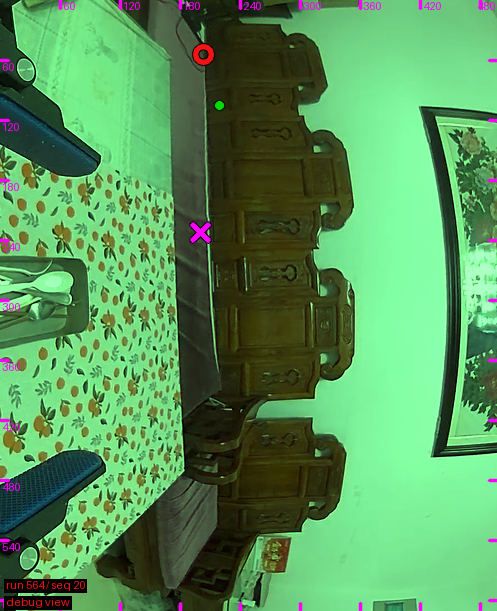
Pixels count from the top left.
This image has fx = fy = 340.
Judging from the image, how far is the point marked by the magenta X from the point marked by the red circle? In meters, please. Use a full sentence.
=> The estimated distance from the point marked by the red circle to the point marked by the magenta X is 1.07 m.
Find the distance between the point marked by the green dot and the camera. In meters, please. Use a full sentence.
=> Along the camera's viewing axis, the point marked by the green dot is 1.56 m out.
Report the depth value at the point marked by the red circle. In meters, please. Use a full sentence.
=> Seen from the camera, the point marked by the red circle lies at a depth of 1.51 m.
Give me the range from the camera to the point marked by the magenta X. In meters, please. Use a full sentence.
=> The camera is separated from the point marked by the magenta X by 1.43 m.
